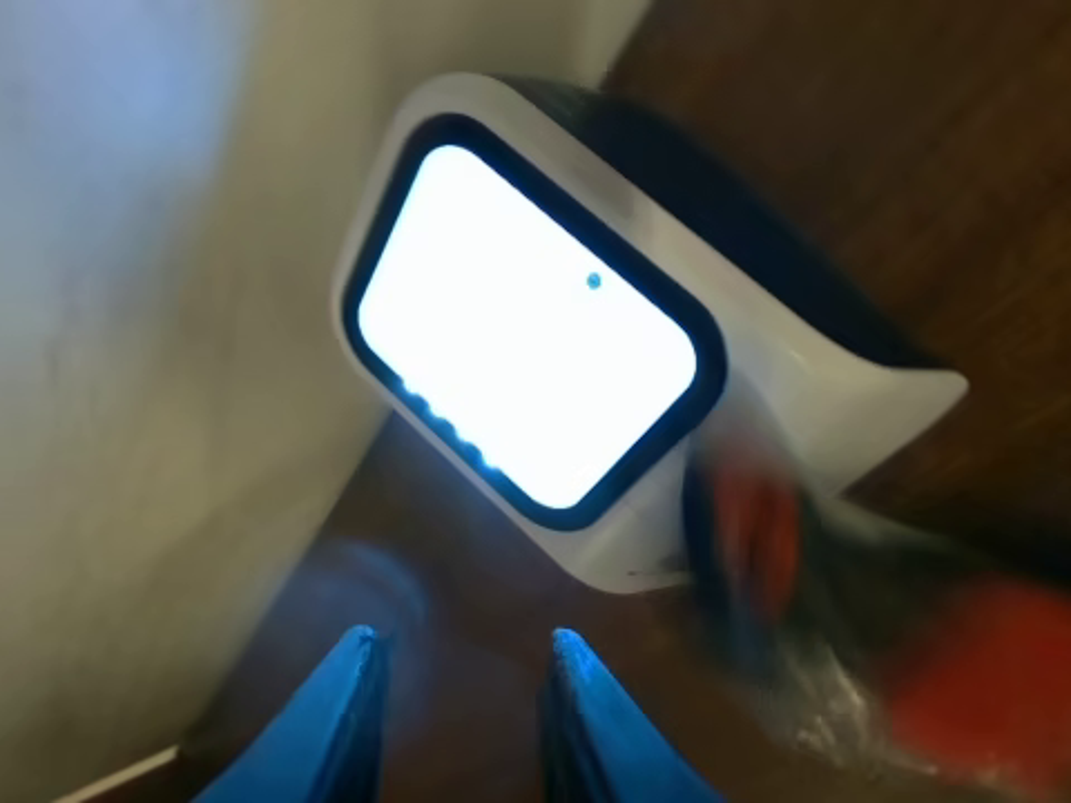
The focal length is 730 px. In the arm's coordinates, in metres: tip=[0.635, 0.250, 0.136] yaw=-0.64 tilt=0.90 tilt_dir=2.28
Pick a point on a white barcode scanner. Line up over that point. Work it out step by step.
White barcode scanner: at (585, 297)
Going straight down, the gripper lands at: (789, 505)
Offset right in the image ≈ -0.036 m
Offset up in the image ≈ 0.040 m
Image right, in the arm's axes = (cos(yaw), sin(yaw)) = (cos(-0.64), sin(-0.64)) = (0.802, -0.597)
Image up, in the arm's axes = (-sin(yaw), cos(yaw)) = (0.597, 0.802)
Move = offset right × image right + offset up × image up = -0.036 × (0.802, -0.597) + 0.040 × (0.597, 0.802) = (-0.005, 0.054) m
Target = tip + move = (0.635, 0.250) + (-0.005, 0.054) = (0.630, 0.304) m
Distance to move = √((-0.005)² + 0.054²) = 0.054 m
Lined up before the move (within 0.02 m)? 0.054 ≥ 0.02, so no
